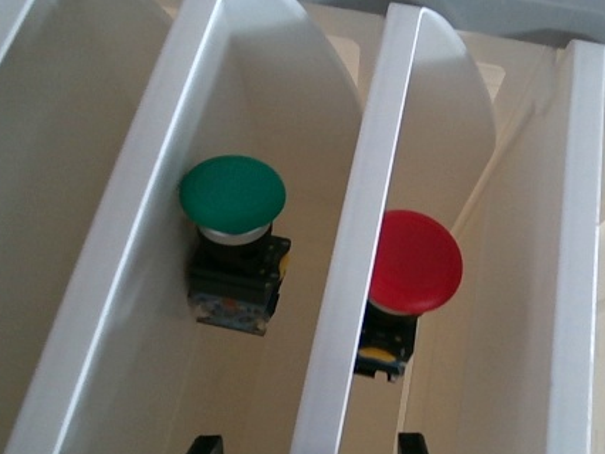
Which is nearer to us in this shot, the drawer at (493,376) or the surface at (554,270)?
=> The surface at (554,270), I think.
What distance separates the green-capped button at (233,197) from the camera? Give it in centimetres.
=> About 20.5 cm.
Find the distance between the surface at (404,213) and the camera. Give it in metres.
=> It's roughly 0.192 m from the lens.
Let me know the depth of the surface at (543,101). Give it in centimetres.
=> 21.5 cm from the camera.
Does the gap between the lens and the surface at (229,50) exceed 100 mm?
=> Yes.
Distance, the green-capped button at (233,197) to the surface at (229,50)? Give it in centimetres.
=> It's about 5.8 cm.
